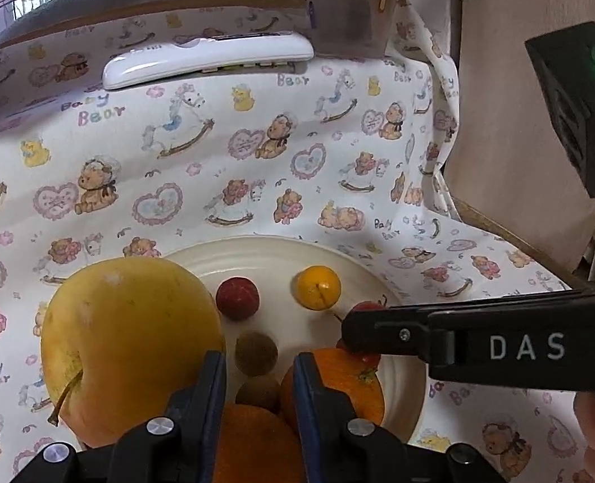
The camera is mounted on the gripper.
- camera depth of point (294,322): 21 centimeters
- point (323,60) camera depth: 25 centimeters
- which nearer point (327,224) vs point (350,56): Point (350,56)
- Distance (point (312,131), point (294,322)): 15 centimeters
- farther item, point (153,112) vs point (312,131): Point (312,131)
